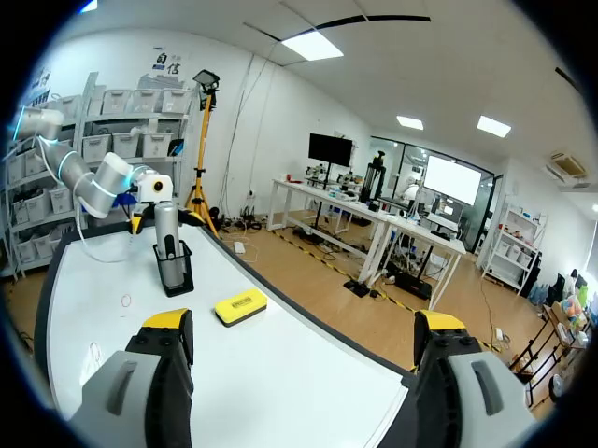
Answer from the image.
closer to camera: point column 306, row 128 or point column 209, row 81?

Point column 209, row 81.

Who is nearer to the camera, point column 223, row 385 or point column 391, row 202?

Point column 223, row 385.

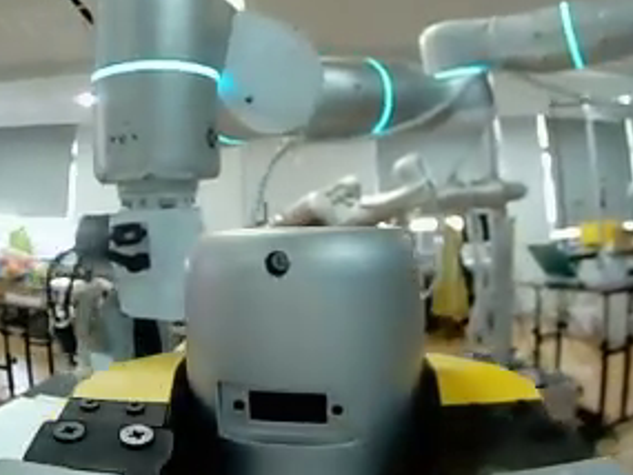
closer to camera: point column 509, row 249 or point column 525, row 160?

Point column 509, row 249.

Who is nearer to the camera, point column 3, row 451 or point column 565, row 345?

Point column 3, row 451.

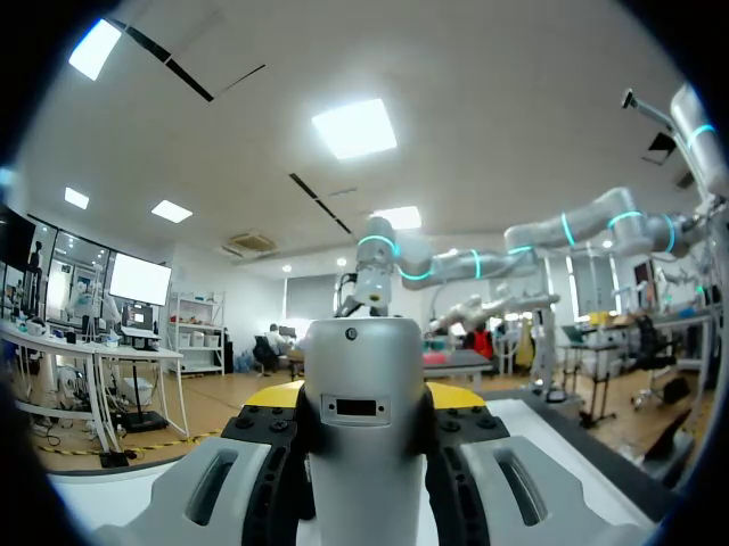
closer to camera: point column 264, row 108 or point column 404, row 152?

Point column 264, row 108.

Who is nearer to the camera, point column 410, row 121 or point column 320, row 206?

Point column 410, row 121.

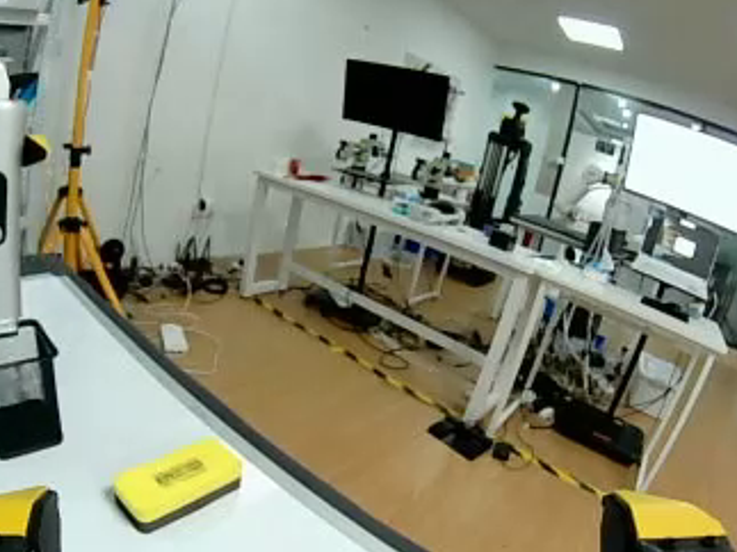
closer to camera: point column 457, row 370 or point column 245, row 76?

Point column 457, row 370.

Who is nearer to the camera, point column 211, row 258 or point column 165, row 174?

Point column 165, row 174.

